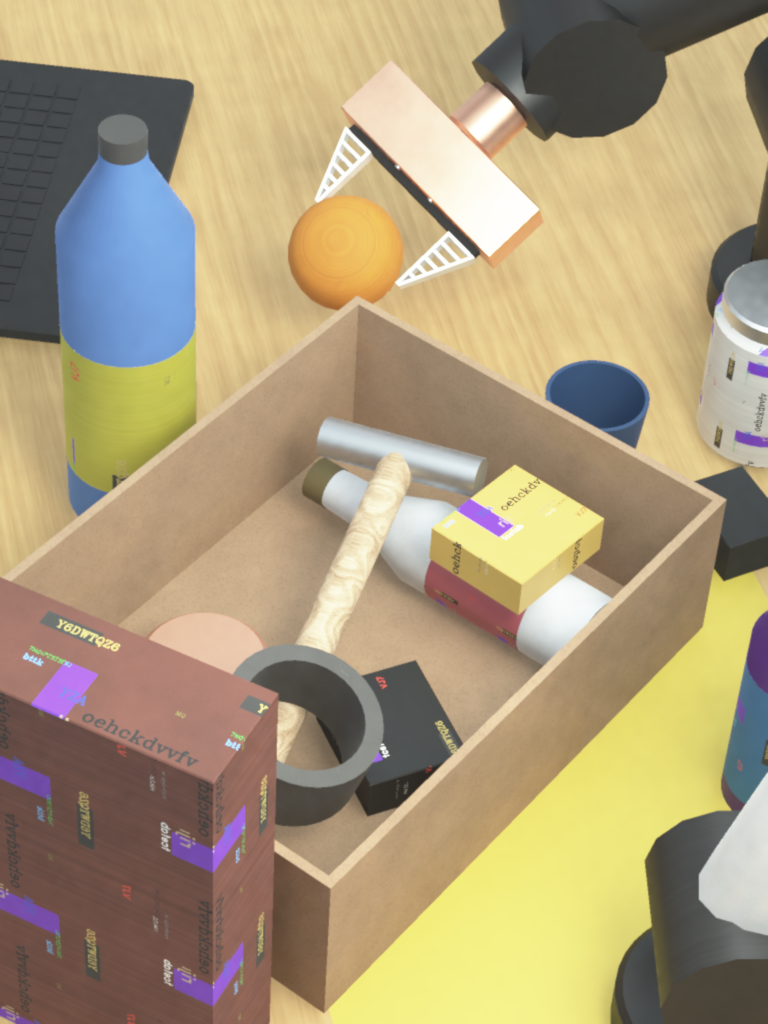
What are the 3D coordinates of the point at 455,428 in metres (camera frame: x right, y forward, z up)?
(0.049, 1.879, 0.057)

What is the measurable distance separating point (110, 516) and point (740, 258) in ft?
1.885

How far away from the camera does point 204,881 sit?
4.616 feet

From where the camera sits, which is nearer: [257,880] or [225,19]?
[257,880]

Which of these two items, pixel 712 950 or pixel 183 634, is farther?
pixel 183 634

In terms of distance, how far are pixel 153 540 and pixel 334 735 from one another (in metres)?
0.195

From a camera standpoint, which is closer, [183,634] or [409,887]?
[409,887]

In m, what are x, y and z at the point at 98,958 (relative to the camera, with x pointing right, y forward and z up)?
(-0.155, 1.505, -0.243)

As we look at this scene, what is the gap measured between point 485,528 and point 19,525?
0.331 meters

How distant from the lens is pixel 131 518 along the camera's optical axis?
1760 millimetres

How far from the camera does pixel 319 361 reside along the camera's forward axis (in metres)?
1.865

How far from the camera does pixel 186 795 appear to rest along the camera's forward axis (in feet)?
4.478

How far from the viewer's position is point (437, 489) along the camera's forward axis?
1.916 m

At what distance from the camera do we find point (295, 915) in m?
1.567

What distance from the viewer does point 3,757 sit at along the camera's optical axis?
142.1 cm

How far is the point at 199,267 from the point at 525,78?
307mm

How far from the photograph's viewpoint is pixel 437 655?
1807mm

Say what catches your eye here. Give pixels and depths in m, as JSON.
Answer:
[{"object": "box", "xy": [740, 523], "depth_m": 1.862}, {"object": "bottle", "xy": [124, 315], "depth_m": 1.734}]
